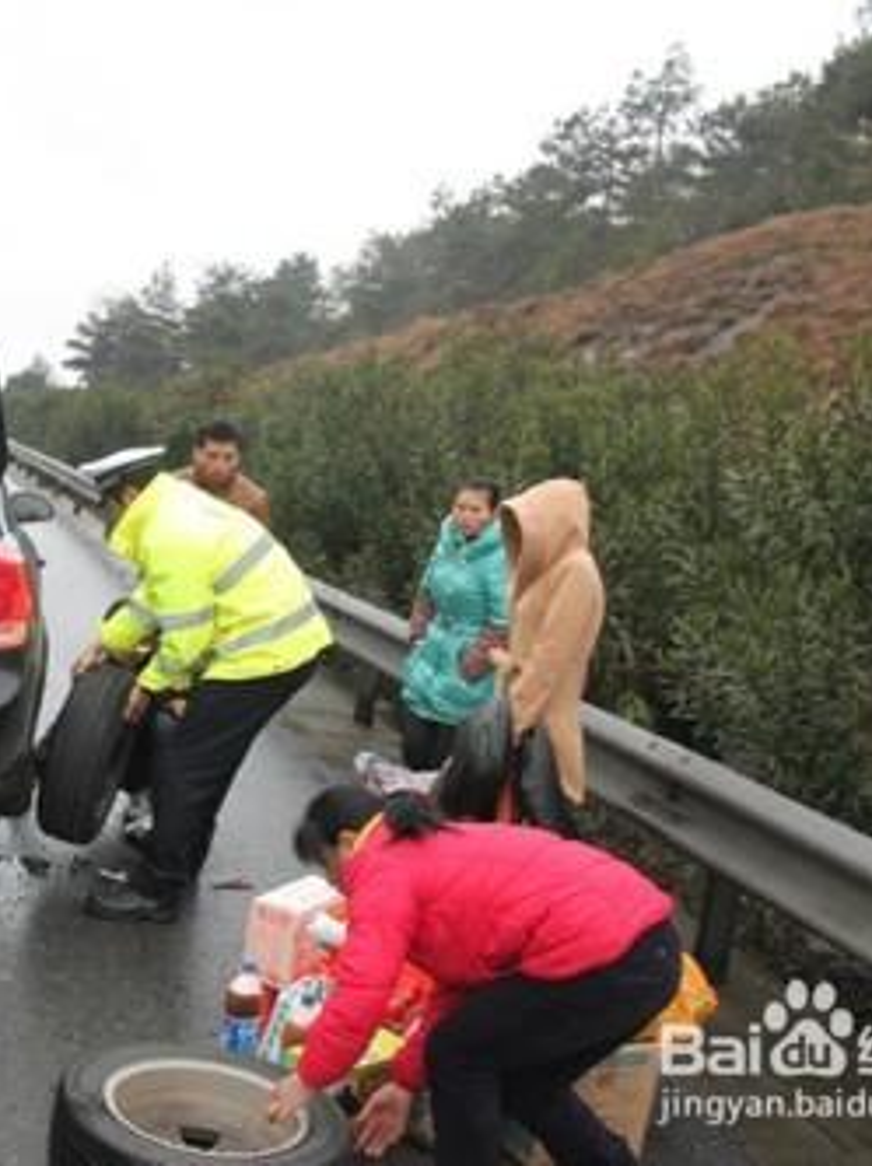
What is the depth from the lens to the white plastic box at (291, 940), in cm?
449.2
